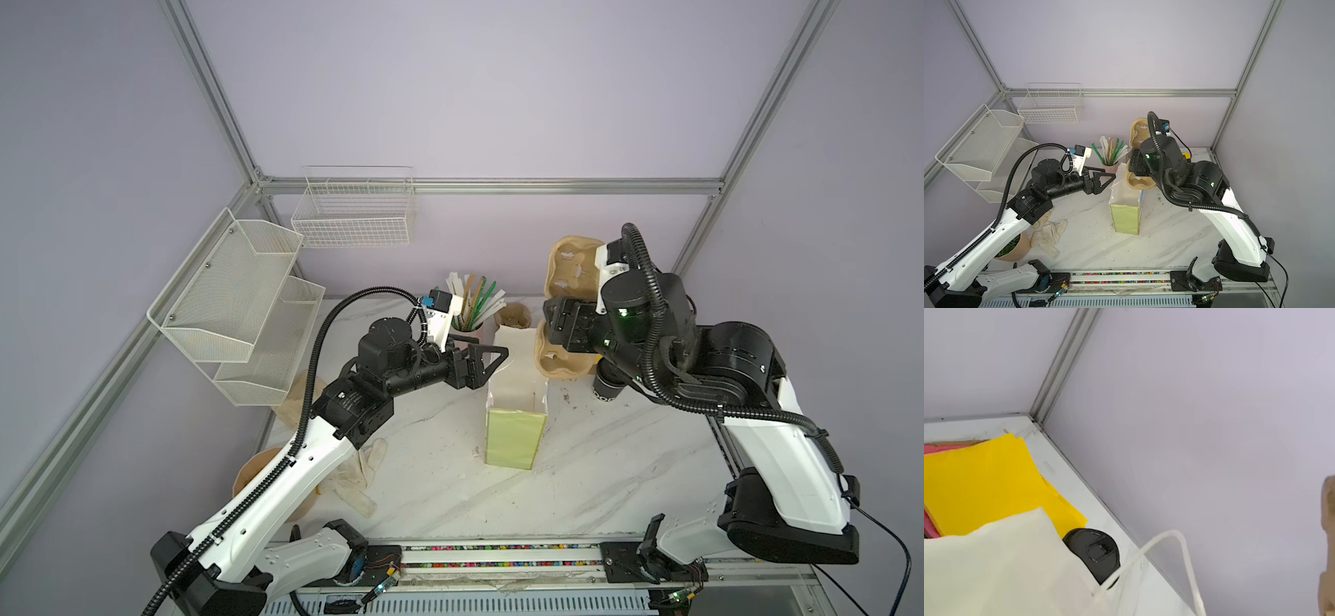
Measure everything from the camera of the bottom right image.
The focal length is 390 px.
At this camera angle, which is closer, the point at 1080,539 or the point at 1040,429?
the point at 1080,539

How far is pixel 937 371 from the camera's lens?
0.672 metres

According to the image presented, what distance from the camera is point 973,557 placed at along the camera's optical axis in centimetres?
26.2

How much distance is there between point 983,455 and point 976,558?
38.5 cm

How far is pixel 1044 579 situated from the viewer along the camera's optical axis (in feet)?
0.932

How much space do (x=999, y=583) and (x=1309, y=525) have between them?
0.553 metres

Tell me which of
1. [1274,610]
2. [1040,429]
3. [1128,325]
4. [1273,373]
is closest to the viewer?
[1273,373]

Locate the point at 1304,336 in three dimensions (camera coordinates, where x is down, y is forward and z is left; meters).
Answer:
(-0.179, 0.639, -0.275)

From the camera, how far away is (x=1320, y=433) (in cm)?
64.2

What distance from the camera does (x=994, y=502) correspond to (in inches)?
22.45

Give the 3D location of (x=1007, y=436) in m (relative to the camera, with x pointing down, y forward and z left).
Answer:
(-0.035, 0.662, 0.201)

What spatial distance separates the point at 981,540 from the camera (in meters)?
0.251

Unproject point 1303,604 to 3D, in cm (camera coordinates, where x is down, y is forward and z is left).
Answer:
(24.9, 68.6, -32.4)

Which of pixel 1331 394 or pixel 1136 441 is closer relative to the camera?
pixel 1331 394

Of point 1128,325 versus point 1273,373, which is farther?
point 1128,325

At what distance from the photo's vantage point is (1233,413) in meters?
0.712

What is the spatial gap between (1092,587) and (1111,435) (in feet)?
1.985

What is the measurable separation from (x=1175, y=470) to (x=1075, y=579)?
21.06 inches

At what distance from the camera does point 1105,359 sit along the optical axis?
833mm

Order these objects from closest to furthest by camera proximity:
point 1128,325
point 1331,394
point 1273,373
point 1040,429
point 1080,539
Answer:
point 1080,539
point 1331,394
point 1273,373
point 1128,325
point 1040,429

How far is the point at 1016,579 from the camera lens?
0.298 meters

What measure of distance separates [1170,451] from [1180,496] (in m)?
0.087

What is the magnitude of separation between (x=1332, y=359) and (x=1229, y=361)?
16.3 centimetres
